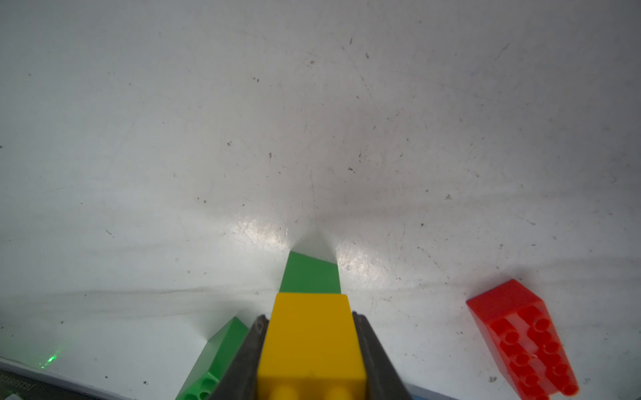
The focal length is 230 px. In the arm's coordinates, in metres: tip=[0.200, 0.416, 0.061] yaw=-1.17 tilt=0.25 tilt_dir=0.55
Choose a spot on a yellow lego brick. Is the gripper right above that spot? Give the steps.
Yellow lego brick: at (310, 365)
Where the gripper would land: (315, 291)
Offset right in the image ≈ 0.000 m
Offset up in the image ≈ 0.012 m (measured parallel to the ground, though from here the point appears below the landing spot)
Image right, in the arm's axes = (cos(yaw), sin(yaw)) = (cos(-1.17), sin(-1.17)) = (0.390, -0.921)
Image up, in the arm's axes = (-sin(yaw), cos(yaw)) = (0.921, 0.390)
Move = offset right × image right + offset up × image up = 0.000 × (0.390, -0.921) + 0.012 × (0.921, 0.390) = (0.011, 0.005) m
Goal = tip + move = (0.200, 0.416) + (0.011, 0.005) = (0.211, 0.421) m
Distance to move = √(0.011² + 0.005²) = 0.012 m
Lined up (within 0.02 m)? 0.012 < 0.02, so yes
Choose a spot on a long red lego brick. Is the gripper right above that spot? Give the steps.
Long red lego brick: at (510, 313)
Where the gripper would land: (315, 291)
Offset right in the image ≈ 0.107 m
Offset up in the image ≈ -0.013 m
Image right, in the arm's axes = (cos(yaw), sin(yaw)) = (cos(-1.17), sin(-1.17)) = (0.390, -0.921)
Image up, in the arm's axes = (-sin(yaw), cos(yaw)) = (0.921, 0.390)
Move = offset right × image right + offset up × image up = 0.107 × (0.390, -0.921) + (-0.013) × (0.921, 0.390) = (0.030, -0.104) m
Goal = tip + move = (0.200, 0.416) + (0.030, -0.104) = (0.230, 0.312) m
Distance to move = √(0.030² + (-0.104)²) = 0.108 m
Lined up (within 0.02 m)? 0.108 ≥ 0.02, so no
